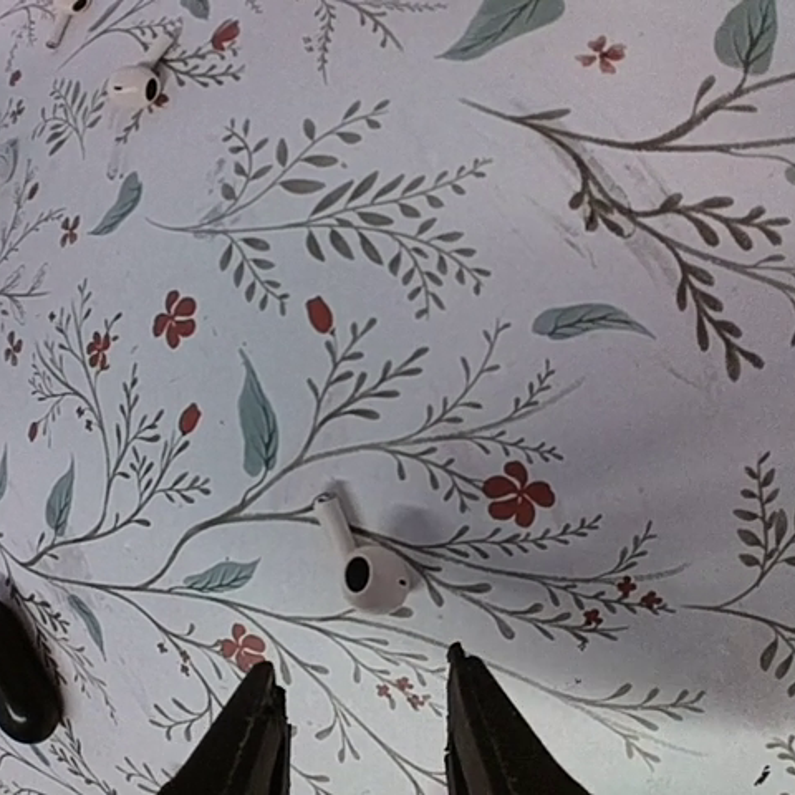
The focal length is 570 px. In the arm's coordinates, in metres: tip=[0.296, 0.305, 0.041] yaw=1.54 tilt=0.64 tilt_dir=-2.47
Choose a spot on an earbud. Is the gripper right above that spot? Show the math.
Earbud: pixel (376, 578)
Where the gripper would land: (428, 623)
Offset right in the picture ~ -0.008 m
Offset up in the picture ~ 0.014 m
Picture right, in the arm's axes = (cos(yaw), sin(yaw)) = (cos(1.54), sin(1.54)) = (0.031, 1.000)
Picture up, in the arm's axes = (-sin(yaw), cos(yaw)) = (-1.000, 0.031)
Move = offset right * picture right + offset up * picture up = -0.008 * (0.031, 1.000) + 0.014 * (-1.000, 0.031) = (-0.014, -0.008) m
New position = tip + move = (0.296, 0.305) + (-0.014, -0.008) = (0.282, 0.297) m
Length of the move = sqrt((-0.014)**2 + (-0.008)**2) = 0.016 m
Lined up (within 0.02 m)? 0.016 < 0.02, so yes
